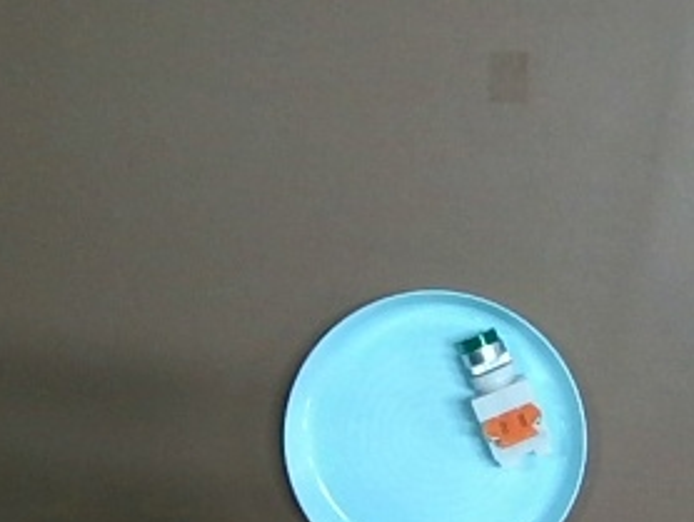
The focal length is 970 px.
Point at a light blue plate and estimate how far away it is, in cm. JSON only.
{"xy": [400, 483], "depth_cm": 60.4}
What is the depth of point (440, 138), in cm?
57.8
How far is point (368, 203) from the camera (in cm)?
58.5
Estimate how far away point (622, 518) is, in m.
0.605
